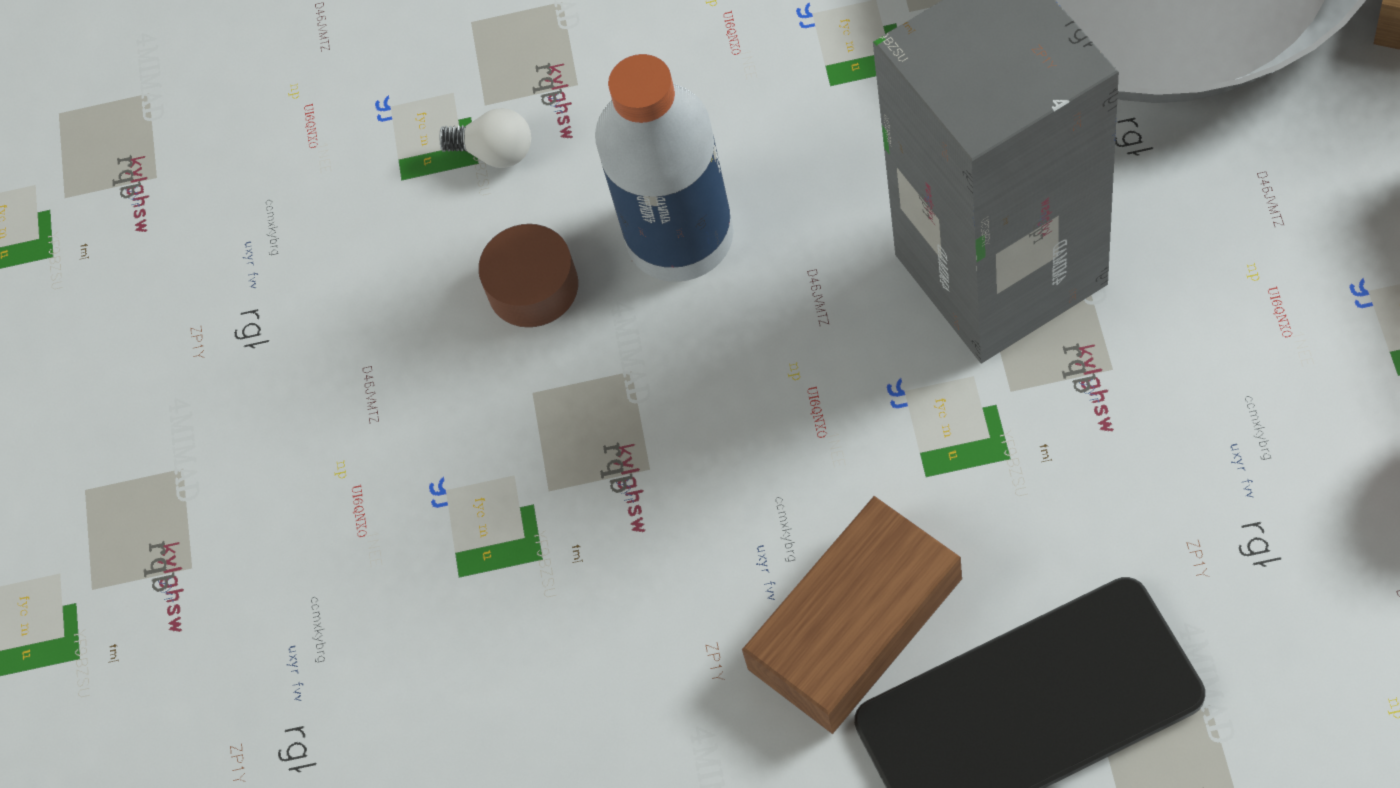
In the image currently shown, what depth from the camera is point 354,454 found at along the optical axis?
4.123 feet

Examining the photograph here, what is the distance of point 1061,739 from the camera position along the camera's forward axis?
1.137 meters

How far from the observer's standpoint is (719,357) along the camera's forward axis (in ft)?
4.120

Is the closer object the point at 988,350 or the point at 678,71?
the point at 988,350

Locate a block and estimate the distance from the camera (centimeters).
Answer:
(853, 614), 115.3 centimeters

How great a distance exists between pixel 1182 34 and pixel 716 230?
271 millimetres

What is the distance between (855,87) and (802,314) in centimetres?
13.8

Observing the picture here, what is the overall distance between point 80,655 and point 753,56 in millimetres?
470

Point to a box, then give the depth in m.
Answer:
(998,162), 1.079 m

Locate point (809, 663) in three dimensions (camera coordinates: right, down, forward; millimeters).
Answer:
(51, 124, 1145)

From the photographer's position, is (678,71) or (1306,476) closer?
(1306,476)

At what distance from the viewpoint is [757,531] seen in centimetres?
121.1

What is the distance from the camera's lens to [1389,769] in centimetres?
112.1

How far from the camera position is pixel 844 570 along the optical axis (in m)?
1.163

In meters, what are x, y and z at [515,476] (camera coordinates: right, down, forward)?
(-0.092, 0.041, 1.240)

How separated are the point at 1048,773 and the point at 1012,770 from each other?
16mm

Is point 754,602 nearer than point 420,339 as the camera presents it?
Yes

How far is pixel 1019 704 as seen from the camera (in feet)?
3.764

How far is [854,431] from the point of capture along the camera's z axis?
4.030 feet
